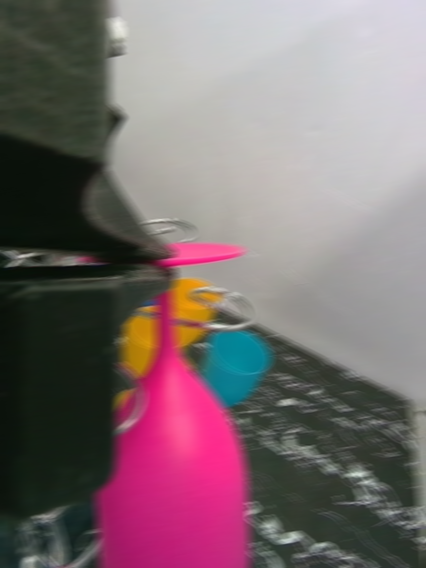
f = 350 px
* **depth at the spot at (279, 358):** 28.5 in
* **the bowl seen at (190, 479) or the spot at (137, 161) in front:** The bowl seen at (190, 479)
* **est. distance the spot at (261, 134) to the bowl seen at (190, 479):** 26.0 in
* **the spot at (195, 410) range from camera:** 5.8 in
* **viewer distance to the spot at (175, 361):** 6.0 in
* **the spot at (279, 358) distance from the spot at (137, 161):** 21.5 in
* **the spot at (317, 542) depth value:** 17.2 in
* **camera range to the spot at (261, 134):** 26.5 in
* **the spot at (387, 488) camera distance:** 20.9 in
